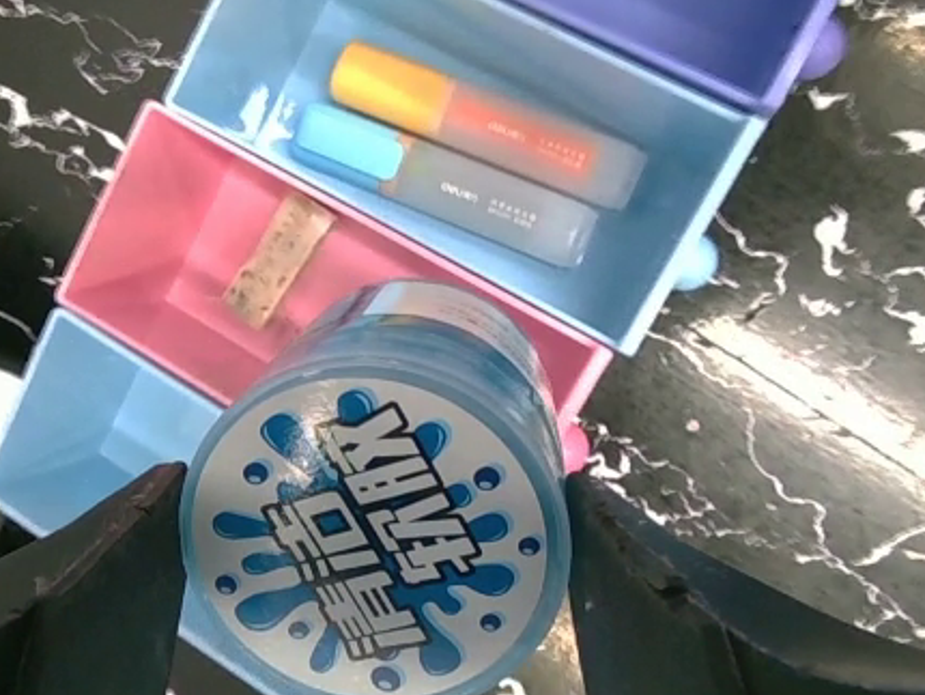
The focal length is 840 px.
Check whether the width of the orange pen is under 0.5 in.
No

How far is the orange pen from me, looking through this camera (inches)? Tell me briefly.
Around 12.0 in.

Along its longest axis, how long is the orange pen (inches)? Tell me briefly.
around 4.5 in

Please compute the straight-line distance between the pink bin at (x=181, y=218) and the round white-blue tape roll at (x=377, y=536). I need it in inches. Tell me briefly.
Roughly 8.8 in.

